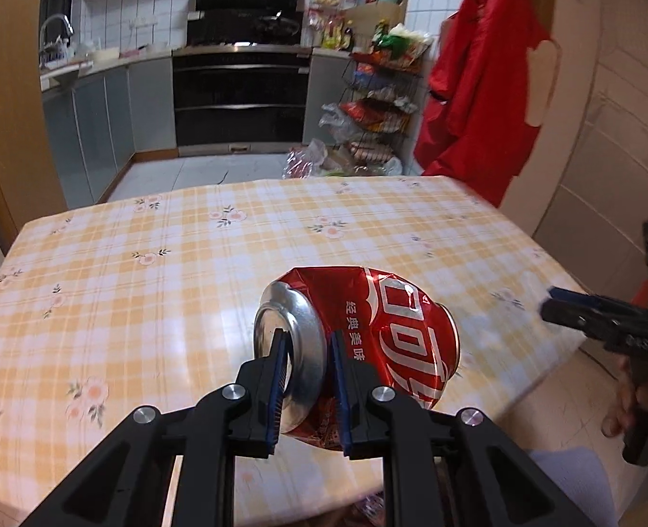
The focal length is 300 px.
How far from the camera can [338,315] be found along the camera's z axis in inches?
5.24

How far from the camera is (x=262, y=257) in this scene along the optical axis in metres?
0.44

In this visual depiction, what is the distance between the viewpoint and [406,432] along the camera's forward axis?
0.06 m

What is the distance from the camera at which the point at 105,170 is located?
1240mm

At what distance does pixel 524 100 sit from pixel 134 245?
1.01 meters

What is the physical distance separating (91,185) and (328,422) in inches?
62.47

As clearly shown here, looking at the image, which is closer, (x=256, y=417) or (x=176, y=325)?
(x=256, y=417)

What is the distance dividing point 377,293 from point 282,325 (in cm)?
5.1

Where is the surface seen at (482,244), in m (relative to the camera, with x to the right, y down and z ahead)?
(0.339, -0.039, 0.565)

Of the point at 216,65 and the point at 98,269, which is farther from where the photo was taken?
the point at 216,65

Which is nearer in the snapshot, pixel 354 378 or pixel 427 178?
pixel 354 378

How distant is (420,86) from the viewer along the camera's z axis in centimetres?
126.5

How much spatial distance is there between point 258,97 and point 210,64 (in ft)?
1.34

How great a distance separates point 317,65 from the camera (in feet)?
5.30

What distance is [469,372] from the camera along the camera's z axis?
1.092 ft

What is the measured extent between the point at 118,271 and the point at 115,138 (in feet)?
5.05

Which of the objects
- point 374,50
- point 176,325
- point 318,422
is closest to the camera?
point 318,422

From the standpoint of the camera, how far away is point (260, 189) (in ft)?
1.97

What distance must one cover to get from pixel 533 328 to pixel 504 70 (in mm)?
664

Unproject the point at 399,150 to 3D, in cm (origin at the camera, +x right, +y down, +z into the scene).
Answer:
(43.7, -64.0, 155.1)

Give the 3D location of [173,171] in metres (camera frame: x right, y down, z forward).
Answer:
(-0.979, -0.601, 1.675)

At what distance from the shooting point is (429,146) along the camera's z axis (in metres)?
0.96

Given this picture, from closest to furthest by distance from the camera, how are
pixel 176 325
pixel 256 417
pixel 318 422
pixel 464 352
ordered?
pixel 256 417
pixel 318 422
pixel 176 325
pixel 464 352
